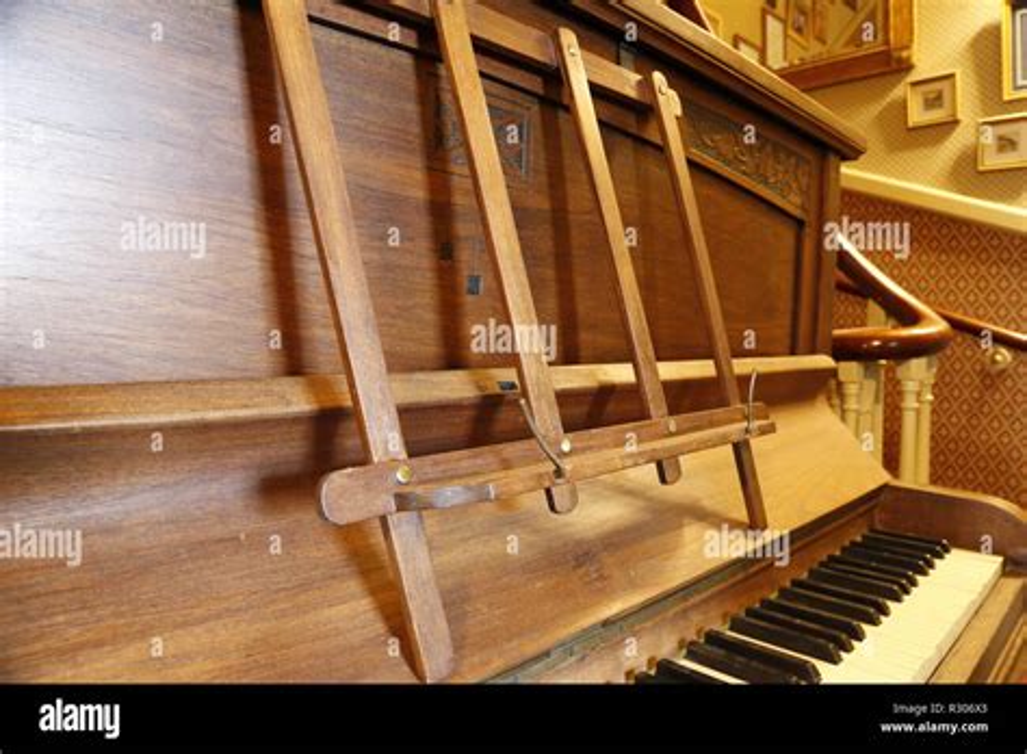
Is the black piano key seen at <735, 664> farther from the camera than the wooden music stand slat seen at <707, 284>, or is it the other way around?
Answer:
wooden music stand slat
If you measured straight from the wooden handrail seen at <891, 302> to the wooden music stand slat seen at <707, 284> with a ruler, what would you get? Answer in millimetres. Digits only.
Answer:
633
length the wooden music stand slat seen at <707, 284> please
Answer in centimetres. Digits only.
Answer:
46
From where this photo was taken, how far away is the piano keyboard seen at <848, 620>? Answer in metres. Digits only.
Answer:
0.83
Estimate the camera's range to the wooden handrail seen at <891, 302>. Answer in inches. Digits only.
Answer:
56
